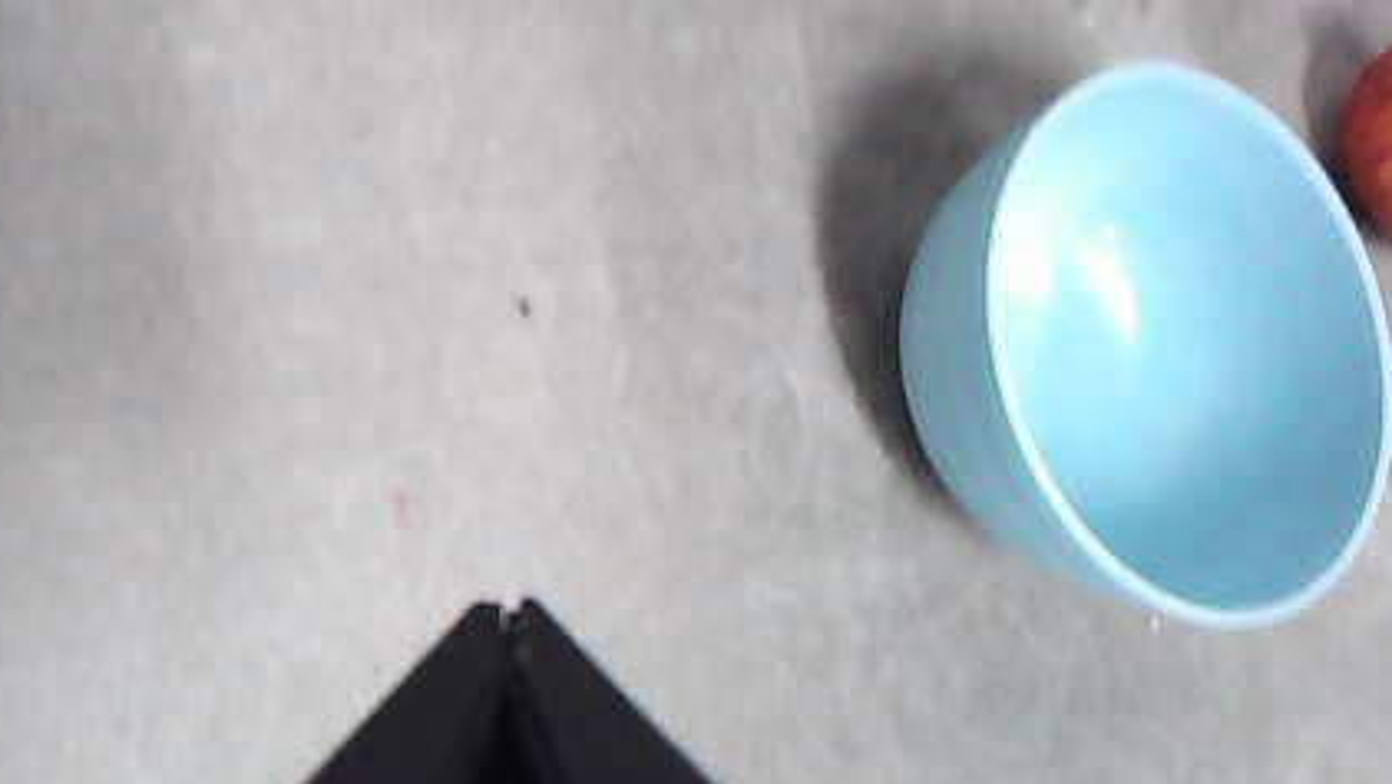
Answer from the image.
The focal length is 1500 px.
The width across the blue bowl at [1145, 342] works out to 11.5 centimetres.
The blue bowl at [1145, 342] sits 37.8 centimetres from the camera.
